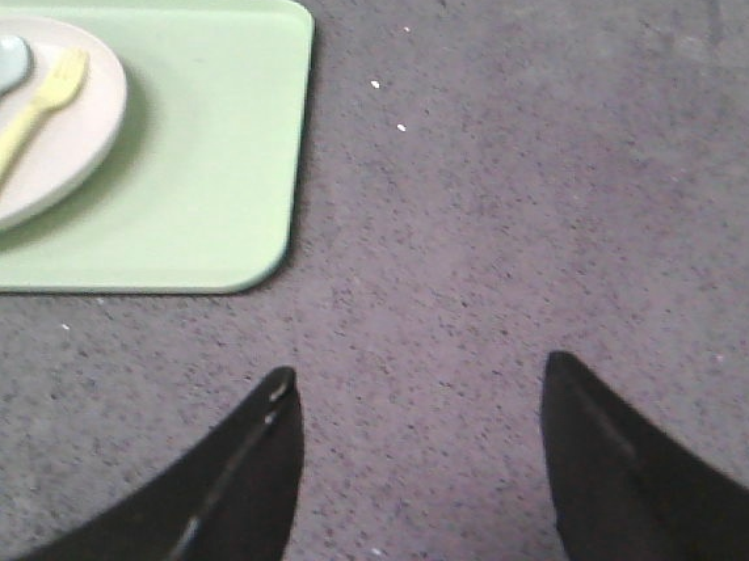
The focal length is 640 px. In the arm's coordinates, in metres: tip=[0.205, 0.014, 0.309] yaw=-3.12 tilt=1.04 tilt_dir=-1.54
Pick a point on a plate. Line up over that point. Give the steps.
Plate: pixel (72, 142)
Where the gripper would land: below the image
Gap right in the image ≈ -0.232 m
Gap up in the image ≈ 0.267 m
Image right, in the arm's axes = (cos(yaw), sin(yaw)) = (cos(-3.12), sin(-3.12)) = (-1.000, -0.022)
Image up, in the arm's axes = (-sin(yaw), cos(yaw)) = (0.022, -1.000)
Move = gap right × image right + gap up × image up = -0.232 × (-1.000, -0.022) + 0.267 × (0.022, -1.000) = (0.238, -0.262) m
Target = tip + move = (0.205, 0.014) + (0.238, -0.262) = (0.443, -0.248) m
Distance to move = √(0.238² + (-0.262)²) = 0.354 m
Lined up already (within 0.02 m)? 0.354 ≥ 0.02, so no
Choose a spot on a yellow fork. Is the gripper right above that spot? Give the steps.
Yellow fork: pixel (60, 85)
Where the gripper would land: below the image
Gap right in the image ≈ -0.255 m
Gap up in the image ≈ 0.320 m
Image right, in the arm's axes = (cos(yaw), sin(yaw)) = (cos(-3.12), sin(-3.12)) = (-1.000, -0.022)
Image up, in the arm's axes = (-sin(yaw), cos(yaw)) = (0.022, -1.000)
Move = gap right × image right + gap up × image up = -0.255 × (-1.000, -0.022) + 0.320 × (0.022, -1.000) = (0.262, -0.314) m
Target = tip + move = (0.205, 0.014) + (0.262, -0.314) = (0.467, -0.300) m
Distance to move = √(0.262² + (-0.314)²) = 0.409 m
Lined up (within 0.02 m)? 0.409 ≥ 0.02, so no
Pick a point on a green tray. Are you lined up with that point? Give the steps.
Green tray: pixel (184, 212)
Where the gripper would land: below the image
Gap right in the image ≈ -0.151 m
Gap up in the image ≈ 0.209 m
Image right, in the arm's axes = (cos(yaw), sin(yaw)) = (cos(-3.12), sin(-3.12)) = (-1.000, -0.022)
Image up, in the arm's axes = (-sin(yaw), cos(yaw)) = (0.022, -1.000)
Move = gap right × image right + gap up × image up = -0.151 × (-1.000, -0.022) + 0.209 × (0.022, -1.000) = (0.156, -0.206) m
Target = tip + move = (0.205, 0.014) + (0.156, -0.206) = (0.361, -0.192) m
Distance to move = √(0.156² + (-0.206)²) = 0.258 m
Lined up (within 0.02 m)? 0.258 ≥ 0.02, so no
